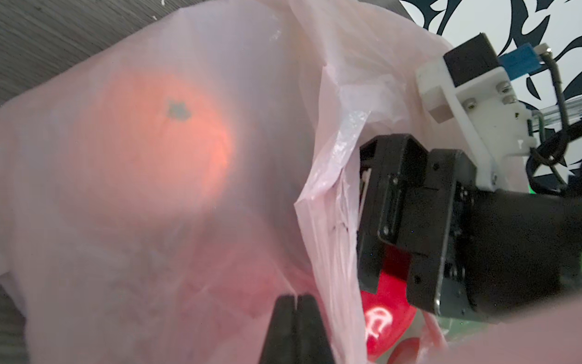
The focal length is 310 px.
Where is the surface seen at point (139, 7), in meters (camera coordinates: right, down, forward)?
(-0.099, -0.107, 0.191)

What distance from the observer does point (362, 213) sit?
0.153 meters

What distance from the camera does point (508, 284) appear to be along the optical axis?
14.0cm

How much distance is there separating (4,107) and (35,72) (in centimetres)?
2.2

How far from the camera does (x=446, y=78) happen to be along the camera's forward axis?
0.189 metres

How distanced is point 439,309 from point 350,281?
0.118 feet

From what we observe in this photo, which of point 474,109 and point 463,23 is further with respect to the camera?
point 463,23

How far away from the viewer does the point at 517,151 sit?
169mm

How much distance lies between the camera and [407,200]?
0.152 m

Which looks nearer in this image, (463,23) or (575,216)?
(575,216)

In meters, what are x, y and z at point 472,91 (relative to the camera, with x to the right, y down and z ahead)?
(0.107, -0.051, 0.178)

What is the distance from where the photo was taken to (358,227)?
0.498 ft

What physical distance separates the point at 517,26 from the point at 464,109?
0.648m

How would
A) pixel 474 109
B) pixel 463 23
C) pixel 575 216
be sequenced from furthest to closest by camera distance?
pixel 463 23, pixel 474 109, pixel 575 216

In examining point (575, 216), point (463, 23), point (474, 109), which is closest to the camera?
point (575, 216)

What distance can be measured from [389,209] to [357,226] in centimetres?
1.7

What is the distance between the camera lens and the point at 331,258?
14.1 cm

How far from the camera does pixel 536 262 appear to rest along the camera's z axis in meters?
0.133

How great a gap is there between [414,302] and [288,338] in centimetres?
7.8

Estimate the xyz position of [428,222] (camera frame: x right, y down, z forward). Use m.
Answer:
(0.061, 0.016, 0.142)

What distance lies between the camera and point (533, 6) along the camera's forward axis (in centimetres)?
58.7

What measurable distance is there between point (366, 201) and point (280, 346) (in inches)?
3.51
